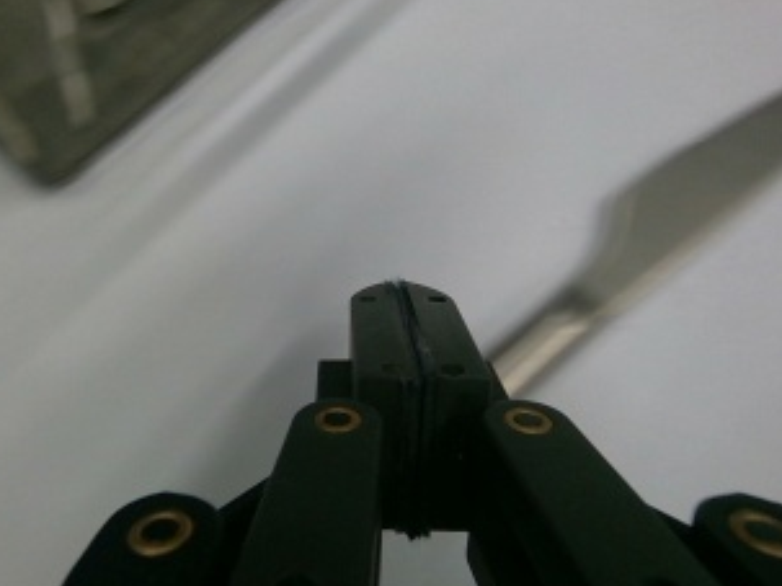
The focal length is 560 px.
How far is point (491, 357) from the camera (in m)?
0.13
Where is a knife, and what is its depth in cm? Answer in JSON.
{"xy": [690, 202], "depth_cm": 14.1}
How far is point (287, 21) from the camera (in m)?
0.17
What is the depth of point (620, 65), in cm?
15.7
